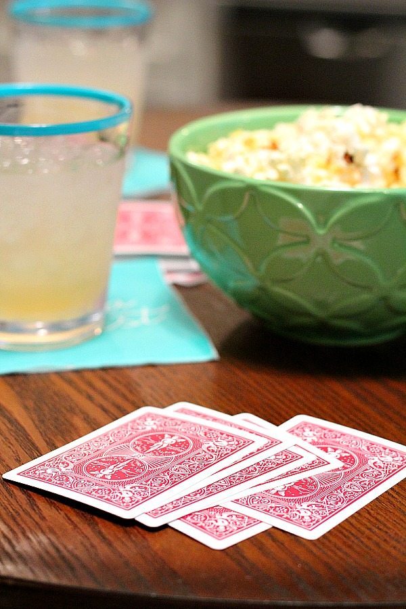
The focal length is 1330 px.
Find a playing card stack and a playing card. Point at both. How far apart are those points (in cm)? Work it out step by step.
Playing card stack: at (156, 239), depth ≈ 78.2 cm
Playing card: at (225, 486), depth ≈ 52.0 cm
Gap in the image plane ≈ 11.6 cm
Depth gap = 78.2 - 52.0 = 26.2 cm
Total distance = √(gap in the image plane² + depth gap²) = √(11.6² + 26.2²) = 28.7 cm
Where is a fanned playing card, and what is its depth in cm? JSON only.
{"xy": [137, 461], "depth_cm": 53.6}
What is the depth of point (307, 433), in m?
0.559
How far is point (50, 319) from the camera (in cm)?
63.6
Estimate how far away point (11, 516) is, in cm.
50.5
